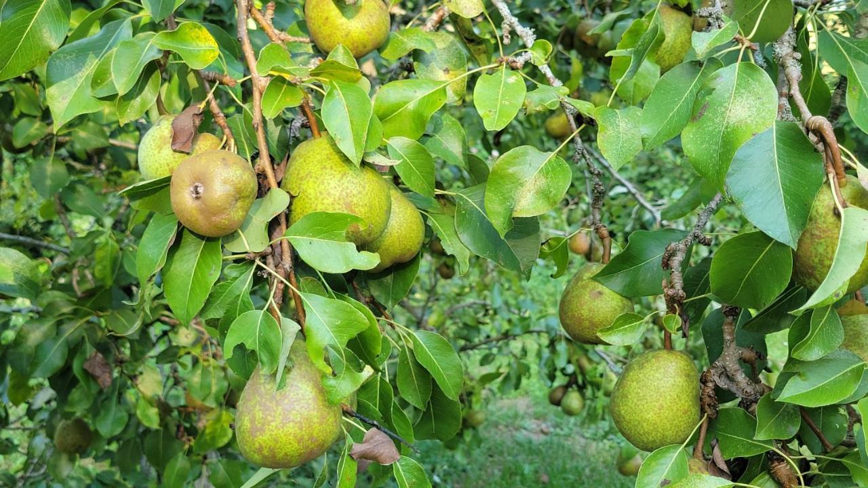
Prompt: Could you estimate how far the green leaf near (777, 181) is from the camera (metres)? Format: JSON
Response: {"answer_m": 0.692}

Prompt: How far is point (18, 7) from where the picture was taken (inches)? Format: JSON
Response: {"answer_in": 32.9}

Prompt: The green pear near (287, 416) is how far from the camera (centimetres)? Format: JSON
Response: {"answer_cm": 76.3}

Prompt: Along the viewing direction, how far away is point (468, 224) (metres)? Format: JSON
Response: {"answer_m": 0.875}

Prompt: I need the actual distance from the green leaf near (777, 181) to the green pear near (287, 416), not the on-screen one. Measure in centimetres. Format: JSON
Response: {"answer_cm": 34.5}

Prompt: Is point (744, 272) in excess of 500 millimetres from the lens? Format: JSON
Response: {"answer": true}

